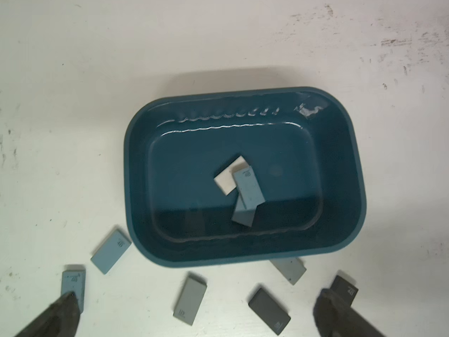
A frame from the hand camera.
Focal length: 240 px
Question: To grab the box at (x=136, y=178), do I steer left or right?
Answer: left

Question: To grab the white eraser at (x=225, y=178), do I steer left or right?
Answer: right

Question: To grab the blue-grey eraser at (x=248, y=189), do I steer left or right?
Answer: right

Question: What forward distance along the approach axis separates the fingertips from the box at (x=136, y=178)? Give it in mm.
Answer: 165mm

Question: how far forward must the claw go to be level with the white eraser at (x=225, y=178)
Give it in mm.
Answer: 196mm

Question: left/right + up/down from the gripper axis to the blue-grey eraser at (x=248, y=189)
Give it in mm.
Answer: right by 60mm and down by 62mm

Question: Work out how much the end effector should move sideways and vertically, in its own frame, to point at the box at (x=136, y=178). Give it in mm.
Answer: left by 68mm and down by 40mm

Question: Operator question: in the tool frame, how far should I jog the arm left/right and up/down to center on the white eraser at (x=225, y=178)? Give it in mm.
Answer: right by 33mm and down by 57mm

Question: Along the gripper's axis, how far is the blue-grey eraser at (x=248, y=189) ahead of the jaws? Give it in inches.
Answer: 7.1in

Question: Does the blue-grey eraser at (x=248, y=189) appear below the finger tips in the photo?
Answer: no

